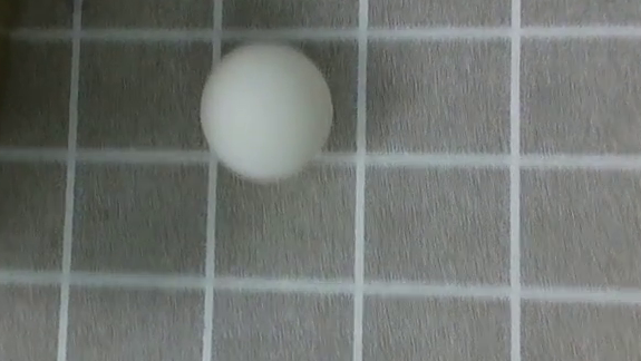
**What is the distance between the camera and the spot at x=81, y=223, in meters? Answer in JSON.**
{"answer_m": 0.332}

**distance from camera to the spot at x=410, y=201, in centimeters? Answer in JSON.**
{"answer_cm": 32.5}

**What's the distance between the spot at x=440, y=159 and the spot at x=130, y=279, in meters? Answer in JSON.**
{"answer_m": 0.108}

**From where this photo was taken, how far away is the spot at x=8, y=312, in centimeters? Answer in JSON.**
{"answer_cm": 33.1}

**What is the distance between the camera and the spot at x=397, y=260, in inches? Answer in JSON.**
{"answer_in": 12.7}

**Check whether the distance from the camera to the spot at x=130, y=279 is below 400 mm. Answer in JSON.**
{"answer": true}

